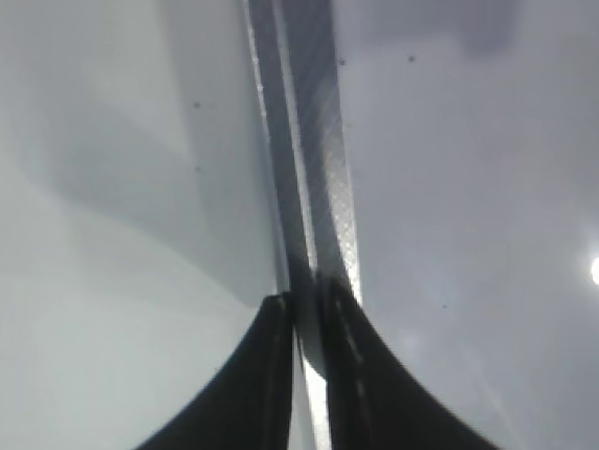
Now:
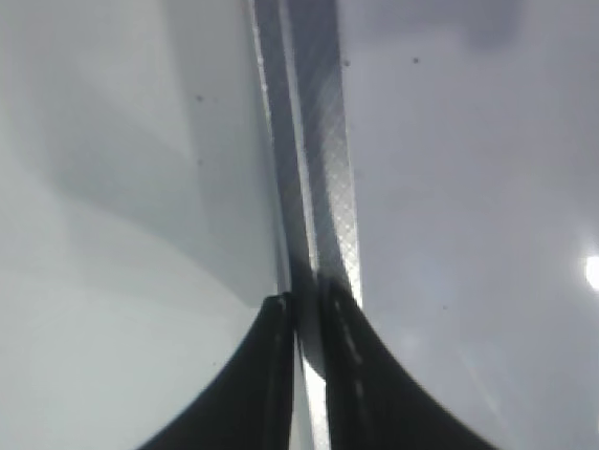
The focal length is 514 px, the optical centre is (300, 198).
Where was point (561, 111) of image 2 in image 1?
[568, 115]
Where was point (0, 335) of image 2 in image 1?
[12, 339]
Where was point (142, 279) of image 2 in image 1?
[152, 284]
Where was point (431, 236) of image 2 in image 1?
[439, 240]
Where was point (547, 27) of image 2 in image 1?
[553, 32]
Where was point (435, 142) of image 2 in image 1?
[441, 146]
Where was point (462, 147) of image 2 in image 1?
[468, 151]
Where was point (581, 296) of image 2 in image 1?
[589, 299]
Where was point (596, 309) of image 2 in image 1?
out of view
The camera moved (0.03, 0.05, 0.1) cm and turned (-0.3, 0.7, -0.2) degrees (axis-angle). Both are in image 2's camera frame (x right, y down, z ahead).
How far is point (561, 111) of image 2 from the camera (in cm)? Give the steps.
Same point in image 1: (568, 115)
Lens distortion: small
Corrected for the turn = (568, 115) rotated by (0.3, -0.7, 0.2) degrees = (561, 114)
Parallax in y = 114 - 111 = 3 px, too small to triangulate
Depth by eye ≈ 12.2 cm
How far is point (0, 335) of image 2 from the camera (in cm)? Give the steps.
Same point in image 1: (12, 339)
Lens distortion: small
Corrected for the turn = (12, 339) rotated by (0.3, -0.7, 0.2) degrees = (4, 336)
Parallax in x = 4 - 0 = 4 px, too small to triangulate
Depth by eye ≈ 12.9 cm
